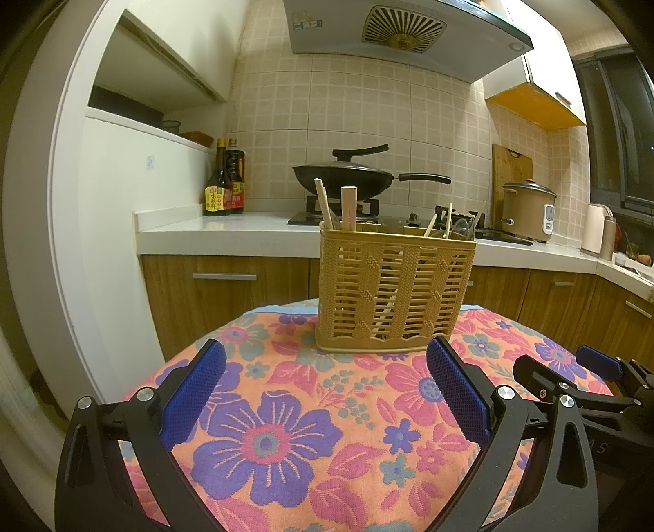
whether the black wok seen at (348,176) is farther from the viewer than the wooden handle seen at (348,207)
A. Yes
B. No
A. Yes

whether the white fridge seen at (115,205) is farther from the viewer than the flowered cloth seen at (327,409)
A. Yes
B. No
A. Yes

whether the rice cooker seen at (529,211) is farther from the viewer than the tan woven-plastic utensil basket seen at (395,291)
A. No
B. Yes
B. Yes

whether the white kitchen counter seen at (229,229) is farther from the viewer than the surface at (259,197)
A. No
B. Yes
A. No

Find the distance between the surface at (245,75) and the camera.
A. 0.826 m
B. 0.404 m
A. 0.826 m

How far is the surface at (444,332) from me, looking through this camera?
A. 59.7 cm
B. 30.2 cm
B. 30.2 cm

